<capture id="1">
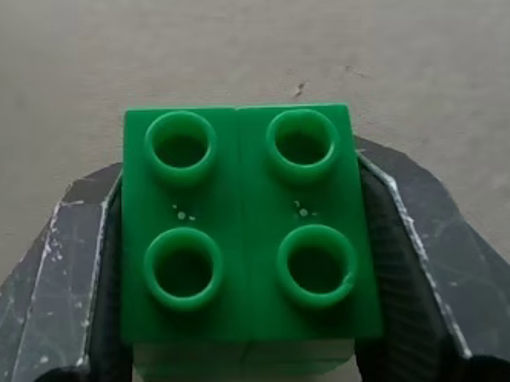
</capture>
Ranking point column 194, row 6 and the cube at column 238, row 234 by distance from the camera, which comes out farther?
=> point column 194, row 6
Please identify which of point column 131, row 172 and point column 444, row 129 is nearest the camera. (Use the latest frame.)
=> point column 131, row 172
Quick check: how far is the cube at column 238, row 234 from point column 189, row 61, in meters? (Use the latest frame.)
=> 0.061
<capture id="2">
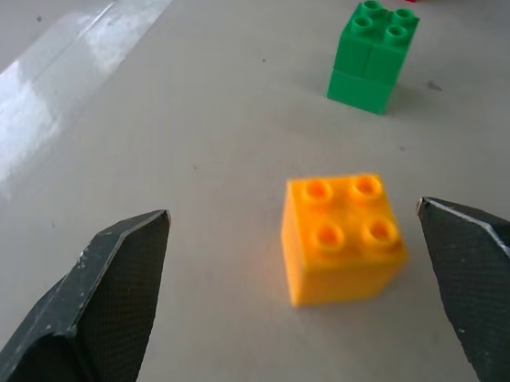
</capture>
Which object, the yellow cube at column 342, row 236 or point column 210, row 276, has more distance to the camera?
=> point column 210, row 276
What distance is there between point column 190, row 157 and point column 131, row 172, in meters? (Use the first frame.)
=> 0.009
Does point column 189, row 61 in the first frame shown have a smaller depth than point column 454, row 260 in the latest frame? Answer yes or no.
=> No.
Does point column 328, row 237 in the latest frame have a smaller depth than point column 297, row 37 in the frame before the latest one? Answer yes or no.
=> Yes.
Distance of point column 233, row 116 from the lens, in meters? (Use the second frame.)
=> 0.178
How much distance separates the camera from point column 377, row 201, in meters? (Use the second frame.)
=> 0.111
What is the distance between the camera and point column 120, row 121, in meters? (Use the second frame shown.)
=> 0.177
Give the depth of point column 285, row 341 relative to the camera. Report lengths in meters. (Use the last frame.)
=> 0.118
